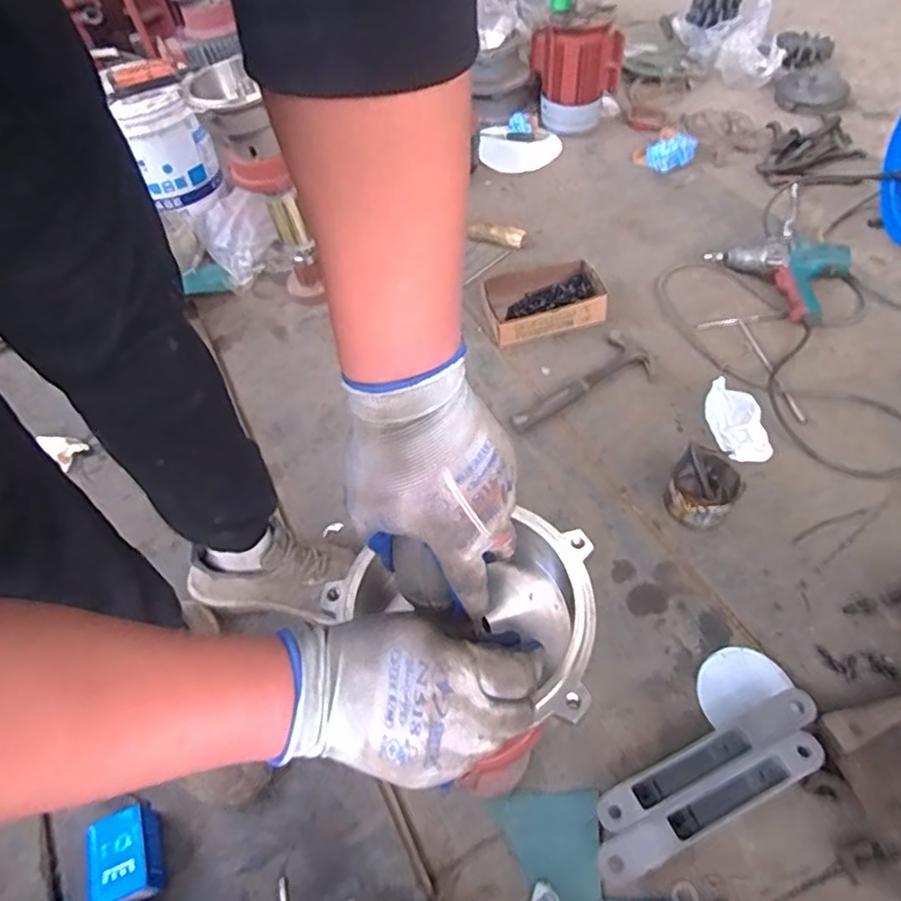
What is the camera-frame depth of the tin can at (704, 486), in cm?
102.8
